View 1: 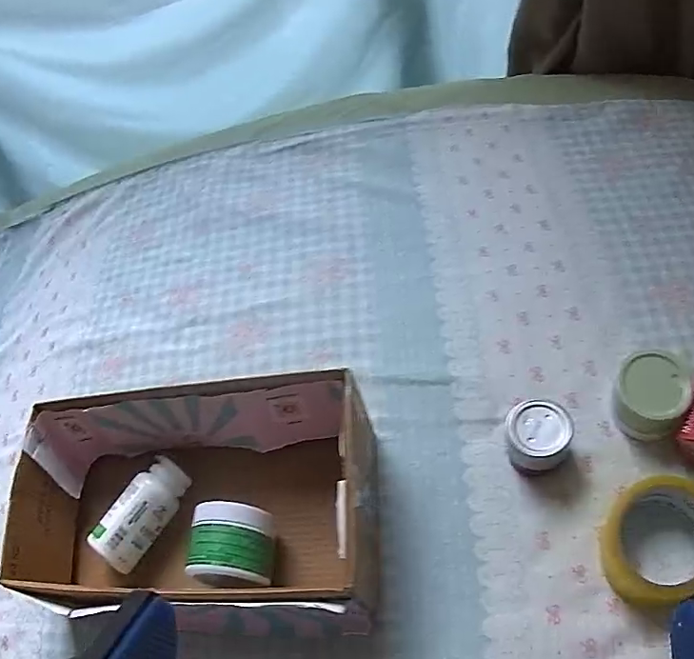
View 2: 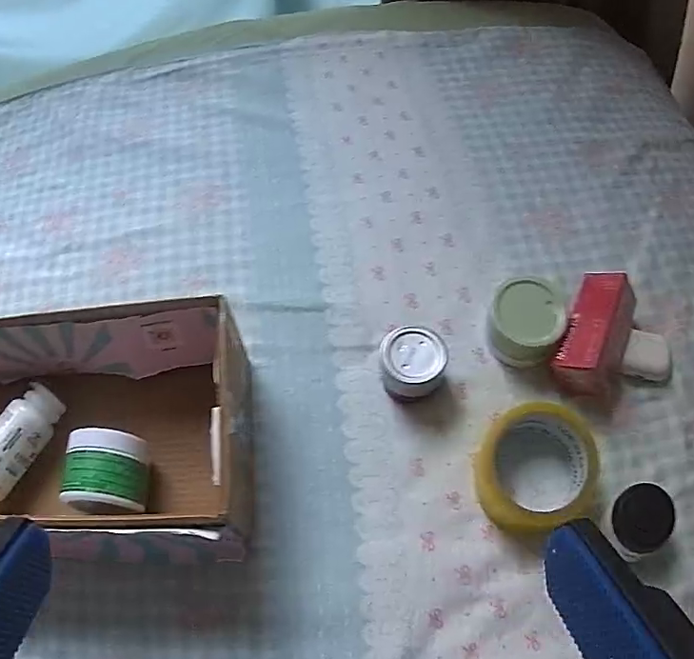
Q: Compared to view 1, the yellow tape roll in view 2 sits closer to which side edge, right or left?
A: left
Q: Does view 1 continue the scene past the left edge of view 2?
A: yes
